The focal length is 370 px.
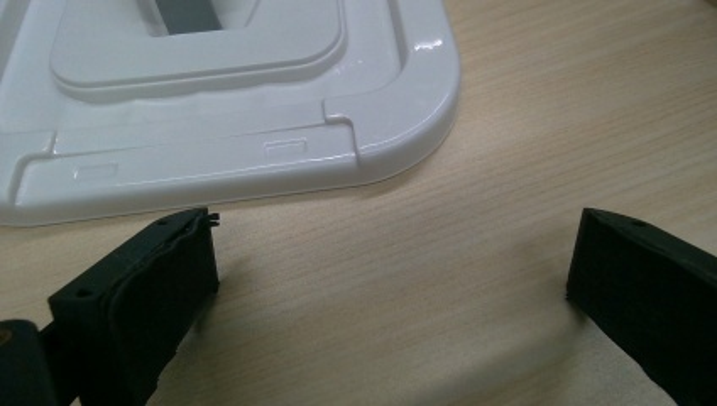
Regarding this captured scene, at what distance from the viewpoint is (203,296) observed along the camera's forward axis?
0.269 feet

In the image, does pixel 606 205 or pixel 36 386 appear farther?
pixel 606 205

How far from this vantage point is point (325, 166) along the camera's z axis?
0.104 metres

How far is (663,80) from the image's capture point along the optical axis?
0.128 metres

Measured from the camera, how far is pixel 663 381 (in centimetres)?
6.5

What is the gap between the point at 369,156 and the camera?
4.11 inches

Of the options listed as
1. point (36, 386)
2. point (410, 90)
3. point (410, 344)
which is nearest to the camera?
point (36, 386)

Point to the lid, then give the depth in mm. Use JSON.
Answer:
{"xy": [256, 127], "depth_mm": 110}

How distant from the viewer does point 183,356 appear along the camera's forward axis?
9.1cm

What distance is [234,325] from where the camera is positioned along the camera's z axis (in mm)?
94

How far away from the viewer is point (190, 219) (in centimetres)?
7.8

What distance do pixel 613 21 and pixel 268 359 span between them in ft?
0.565

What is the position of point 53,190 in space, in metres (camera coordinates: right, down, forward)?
(-0.086, -0.003, 0.102)

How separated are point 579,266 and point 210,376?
0.090 meters

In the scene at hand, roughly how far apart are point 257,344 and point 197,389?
17 mm

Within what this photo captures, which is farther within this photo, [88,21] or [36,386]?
[88,21]

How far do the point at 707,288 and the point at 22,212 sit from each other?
0.156 metres

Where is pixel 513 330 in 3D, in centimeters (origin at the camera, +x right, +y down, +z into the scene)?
(4.0, 3.3, 9.3)
